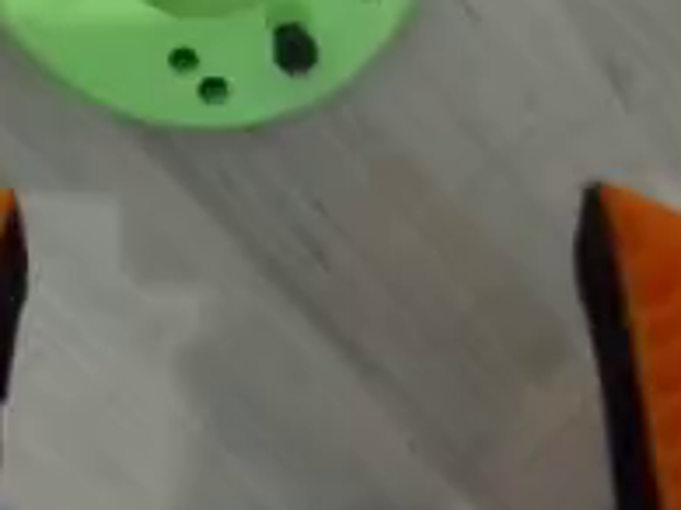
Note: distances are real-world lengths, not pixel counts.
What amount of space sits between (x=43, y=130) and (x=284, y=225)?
0.059 metres

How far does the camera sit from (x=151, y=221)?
293 mm

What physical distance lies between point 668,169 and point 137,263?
4.93 inches

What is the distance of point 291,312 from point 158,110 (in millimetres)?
72

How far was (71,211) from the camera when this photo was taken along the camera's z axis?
28.9 centimetres

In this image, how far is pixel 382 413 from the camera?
1.075ft

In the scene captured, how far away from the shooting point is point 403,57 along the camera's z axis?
0.910ft

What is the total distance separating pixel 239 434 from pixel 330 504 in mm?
34

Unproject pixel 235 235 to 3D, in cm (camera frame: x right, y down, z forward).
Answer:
(-2.5, -0.5, 29.7)

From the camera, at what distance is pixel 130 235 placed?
294 millimetres

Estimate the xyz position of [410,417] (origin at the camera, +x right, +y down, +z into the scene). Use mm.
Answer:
(17, 41, 329)

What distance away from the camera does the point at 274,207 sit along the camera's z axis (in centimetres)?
29.4

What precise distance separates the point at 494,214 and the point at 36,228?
106 millimetres

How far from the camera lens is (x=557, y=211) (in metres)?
0.301

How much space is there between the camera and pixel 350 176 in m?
0.291

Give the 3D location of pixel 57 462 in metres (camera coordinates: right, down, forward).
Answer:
(-0.072, 0.053, 0.327)

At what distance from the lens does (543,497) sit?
0.348 metres
